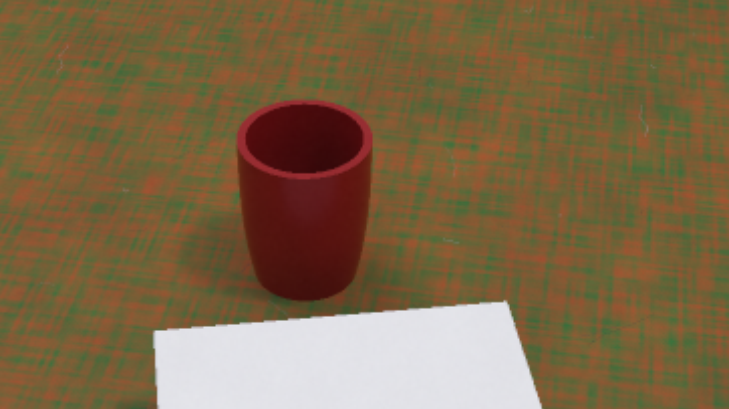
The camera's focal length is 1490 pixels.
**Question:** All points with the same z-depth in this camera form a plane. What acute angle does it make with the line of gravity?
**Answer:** roughly 38°

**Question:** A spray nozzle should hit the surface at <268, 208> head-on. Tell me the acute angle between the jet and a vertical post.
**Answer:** roughly 89°

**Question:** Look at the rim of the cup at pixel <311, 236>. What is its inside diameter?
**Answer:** roughly 52 millimeters

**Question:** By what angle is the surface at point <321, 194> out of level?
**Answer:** roughly 90°

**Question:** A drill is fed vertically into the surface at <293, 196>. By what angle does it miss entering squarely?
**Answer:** roughly 90°

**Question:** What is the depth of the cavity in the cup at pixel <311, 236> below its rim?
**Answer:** roughly 71 millimeters

